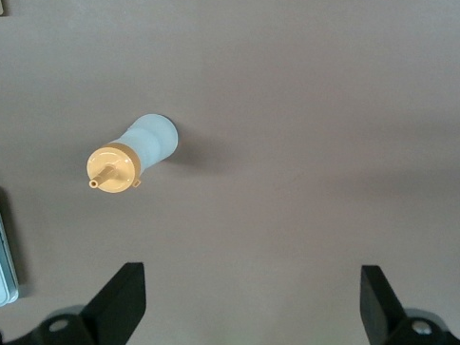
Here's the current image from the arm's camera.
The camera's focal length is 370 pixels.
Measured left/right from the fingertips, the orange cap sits 6.6 in to the left.
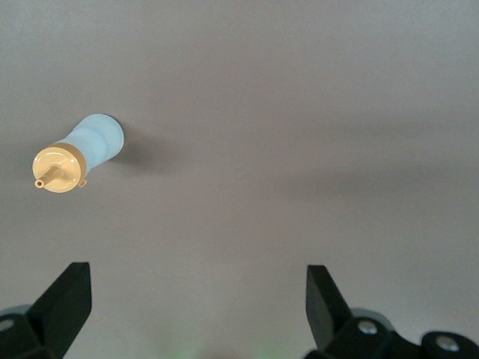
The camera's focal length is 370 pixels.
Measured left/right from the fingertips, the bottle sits 6.5 in to the left.
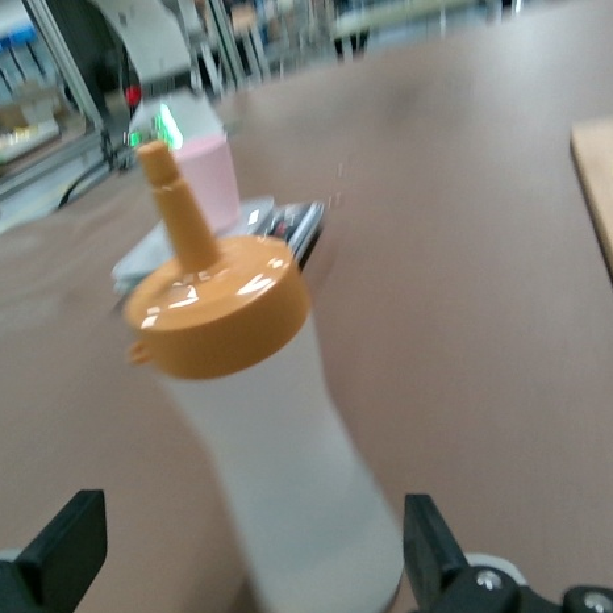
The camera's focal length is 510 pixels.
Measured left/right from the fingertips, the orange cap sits 0.3 in to the left.
